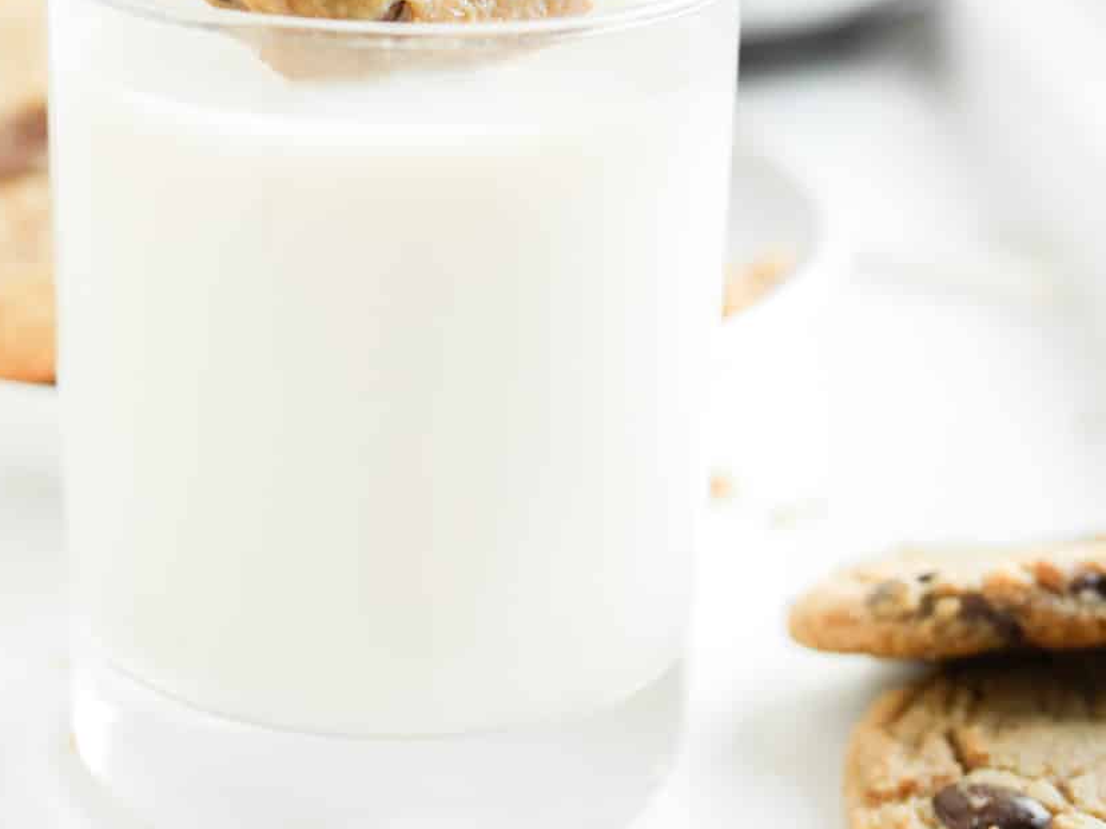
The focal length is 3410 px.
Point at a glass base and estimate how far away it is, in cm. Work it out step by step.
Pixel: (374, 784)
Edges: (91, 772), (649, 790)
Span in the image = √((649 - 91)² + (790 - 772)²) = 558 px
Real span ≈ 6.0 cm
Depth = focal length · real span / span in the image = 3410 · 6.0 / 558 = 36.7 cm
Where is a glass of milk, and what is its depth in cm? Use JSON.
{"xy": [384, 399], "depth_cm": 35.1}
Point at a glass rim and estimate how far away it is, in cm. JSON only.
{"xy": [392, 31], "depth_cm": 33.5}
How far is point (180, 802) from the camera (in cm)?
37.2
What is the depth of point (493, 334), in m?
0.350
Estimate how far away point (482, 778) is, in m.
0.366
